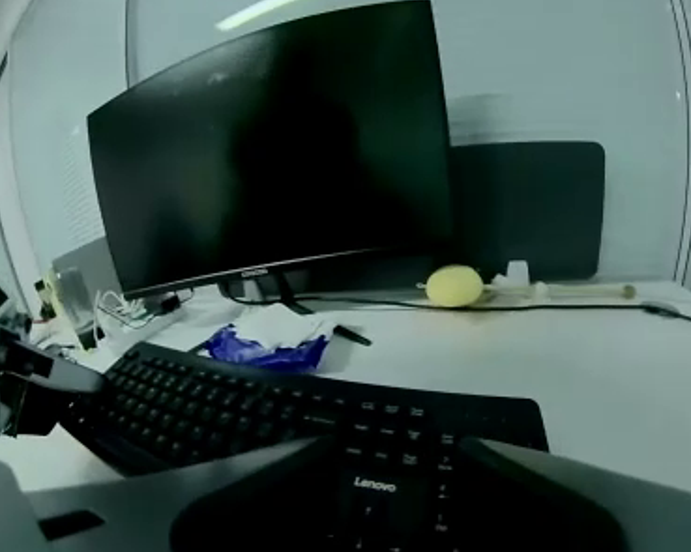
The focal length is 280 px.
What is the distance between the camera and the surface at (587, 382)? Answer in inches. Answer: 8.3 inches
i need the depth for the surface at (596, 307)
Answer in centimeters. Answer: 33.3 centimeters
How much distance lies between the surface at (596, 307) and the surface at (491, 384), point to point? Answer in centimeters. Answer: 25.6 centimeters
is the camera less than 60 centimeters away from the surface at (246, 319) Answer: Yep
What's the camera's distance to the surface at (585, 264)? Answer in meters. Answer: 0.391 meters
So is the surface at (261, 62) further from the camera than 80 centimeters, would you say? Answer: Nope
